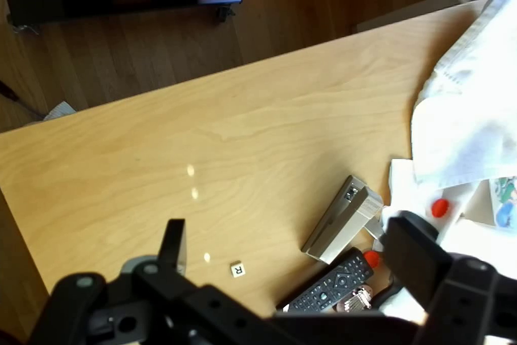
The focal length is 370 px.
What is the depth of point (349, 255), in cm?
58.8
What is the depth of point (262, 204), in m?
0.552
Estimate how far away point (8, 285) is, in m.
1.271
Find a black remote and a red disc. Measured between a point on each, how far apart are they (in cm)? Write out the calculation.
Black remote: pixel (344, 275), depth ≈ 58.2 cm
Red disc: pixel (441, 205), depth ≈ 63.6 cm
Difference in the image plane ≈ 21.3 cm
Depth difference = 63.6 - 58.2 = 5.4 cm
Straight-line distance = sqrt(difference in the image plane^2 + depth difference^2) = sqrt(21.3^2 + 5.4^2) = 22.0 cm
